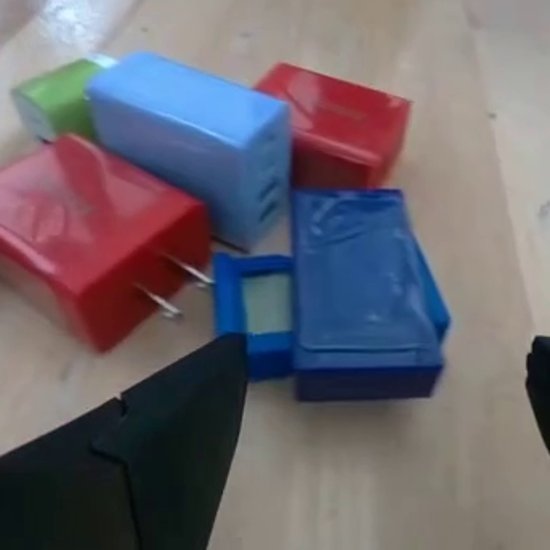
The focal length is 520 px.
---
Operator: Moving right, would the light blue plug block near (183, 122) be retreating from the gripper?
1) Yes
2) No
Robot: 2) No
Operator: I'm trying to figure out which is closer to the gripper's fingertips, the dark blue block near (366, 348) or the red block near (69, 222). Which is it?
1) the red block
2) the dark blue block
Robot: 2) the dark blue block
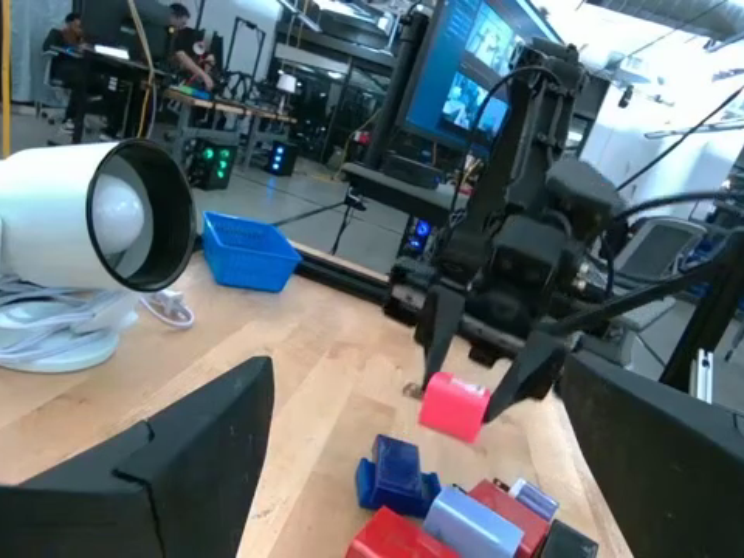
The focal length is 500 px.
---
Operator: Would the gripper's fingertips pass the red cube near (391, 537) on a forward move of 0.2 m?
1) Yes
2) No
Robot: 1) Yes
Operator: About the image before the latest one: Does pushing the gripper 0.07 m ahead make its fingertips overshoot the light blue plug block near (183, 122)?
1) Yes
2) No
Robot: 1) Yes
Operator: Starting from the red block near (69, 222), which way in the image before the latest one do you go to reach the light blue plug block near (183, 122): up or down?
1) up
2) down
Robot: 1) up
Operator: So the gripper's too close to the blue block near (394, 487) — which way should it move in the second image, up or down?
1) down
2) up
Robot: 2) up
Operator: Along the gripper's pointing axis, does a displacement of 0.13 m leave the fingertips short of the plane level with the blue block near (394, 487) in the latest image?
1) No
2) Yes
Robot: 2) Yes
